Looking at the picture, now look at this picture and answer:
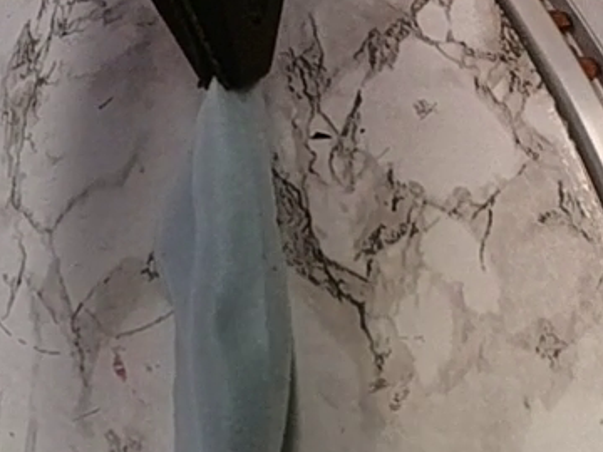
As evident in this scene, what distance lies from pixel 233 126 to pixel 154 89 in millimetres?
100

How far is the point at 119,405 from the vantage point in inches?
6.28

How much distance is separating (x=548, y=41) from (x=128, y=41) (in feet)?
0.555

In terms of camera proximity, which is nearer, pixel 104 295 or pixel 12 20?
pixel 104 295

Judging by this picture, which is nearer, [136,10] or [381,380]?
[381,380]

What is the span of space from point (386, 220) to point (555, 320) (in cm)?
5.2

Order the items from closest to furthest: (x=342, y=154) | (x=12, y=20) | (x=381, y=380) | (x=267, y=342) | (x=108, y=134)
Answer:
(x=267, y=342) < (x=381, y=380) < (x=342, y=154) < (x=108, y=134) < (x=12, y=20)

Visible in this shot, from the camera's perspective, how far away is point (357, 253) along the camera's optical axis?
150mm

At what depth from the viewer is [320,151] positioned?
0.168m

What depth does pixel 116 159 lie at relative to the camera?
0.203m

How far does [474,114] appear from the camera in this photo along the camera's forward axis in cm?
15.4

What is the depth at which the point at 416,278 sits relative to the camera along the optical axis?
141 mm

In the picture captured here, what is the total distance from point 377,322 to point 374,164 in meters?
0.045

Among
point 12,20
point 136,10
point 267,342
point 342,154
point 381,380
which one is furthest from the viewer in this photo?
point 12,20

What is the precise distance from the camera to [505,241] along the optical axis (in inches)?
5.37

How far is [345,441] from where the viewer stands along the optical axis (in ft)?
0.429

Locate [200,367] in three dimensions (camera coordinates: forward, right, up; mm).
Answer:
(104, -19, -27)

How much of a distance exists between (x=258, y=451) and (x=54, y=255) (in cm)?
13.2

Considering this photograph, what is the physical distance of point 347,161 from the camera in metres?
0.163

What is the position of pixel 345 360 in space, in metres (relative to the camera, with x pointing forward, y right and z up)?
(0.140, 0.011, -0.034)

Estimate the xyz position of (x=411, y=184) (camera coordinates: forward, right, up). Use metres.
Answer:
(0.153, 0.030, 0.011)

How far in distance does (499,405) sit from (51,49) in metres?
0.257

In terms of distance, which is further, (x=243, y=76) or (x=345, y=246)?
(x=345, y=246)
